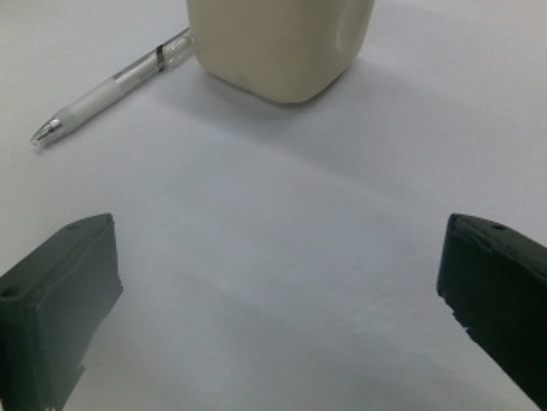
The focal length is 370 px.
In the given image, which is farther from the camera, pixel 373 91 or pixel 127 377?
pixel 373 91

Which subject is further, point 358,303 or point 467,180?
point 467,180

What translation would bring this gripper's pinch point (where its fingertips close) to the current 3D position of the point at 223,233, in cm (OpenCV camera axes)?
(-2.1, 0.5, 4.0)

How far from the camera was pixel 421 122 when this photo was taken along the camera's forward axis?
0.201 meters

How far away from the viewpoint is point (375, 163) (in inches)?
7.13

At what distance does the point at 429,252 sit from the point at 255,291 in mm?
71

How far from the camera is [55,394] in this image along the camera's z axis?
6.0 centimetres

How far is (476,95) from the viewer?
0.217m

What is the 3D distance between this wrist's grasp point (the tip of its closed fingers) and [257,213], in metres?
0.048

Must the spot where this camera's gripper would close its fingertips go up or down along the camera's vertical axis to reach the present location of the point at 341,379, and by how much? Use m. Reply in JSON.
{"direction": "down", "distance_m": 0.050}

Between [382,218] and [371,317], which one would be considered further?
[382,218]

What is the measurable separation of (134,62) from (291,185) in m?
0.122

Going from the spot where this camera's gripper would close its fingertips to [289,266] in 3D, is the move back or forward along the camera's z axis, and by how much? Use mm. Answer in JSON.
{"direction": "forward", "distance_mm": 33}

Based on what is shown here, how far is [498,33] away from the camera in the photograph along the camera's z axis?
259mm

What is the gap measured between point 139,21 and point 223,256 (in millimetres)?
201

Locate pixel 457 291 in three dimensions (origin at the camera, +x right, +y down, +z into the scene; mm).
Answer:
(43, 20, 91)

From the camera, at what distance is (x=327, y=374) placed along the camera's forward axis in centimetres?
12.2

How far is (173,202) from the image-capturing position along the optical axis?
0.161 m

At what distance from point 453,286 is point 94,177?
151 millimetres

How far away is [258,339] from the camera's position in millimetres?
128

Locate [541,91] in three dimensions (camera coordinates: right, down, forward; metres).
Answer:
(0.150, -0.064, 0.221)

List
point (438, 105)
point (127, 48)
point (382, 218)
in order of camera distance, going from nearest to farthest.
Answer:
point (382, 218) → point (438, 105) → point (127, 48)

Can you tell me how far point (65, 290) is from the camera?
64 millimetres

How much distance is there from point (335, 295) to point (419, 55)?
17.6 cm

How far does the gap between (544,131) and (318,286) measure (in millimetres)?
152

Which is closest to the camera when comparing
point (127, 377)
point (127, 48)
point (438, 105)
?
point (127, 377)

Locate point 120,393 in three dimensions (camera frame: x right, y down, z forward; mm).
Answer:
(-49, 60, 114)
